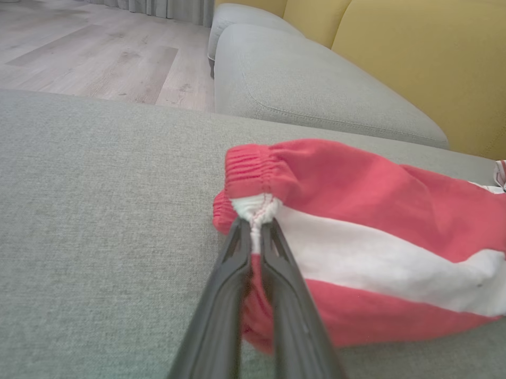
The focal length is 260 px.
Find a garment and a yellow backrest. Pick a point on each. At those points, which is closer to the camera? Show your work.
Garment: at (427, 259), depth ≈ 11.3 cm
Yellow backrest: at (486, 60), depth ≈ 61.9 cm
Comparison: 11.3 < 61.9
Closer: garment
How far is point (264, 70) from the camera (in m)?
0.65
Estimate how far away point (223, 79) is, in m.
0.82
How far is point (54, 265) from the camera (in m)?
0.13
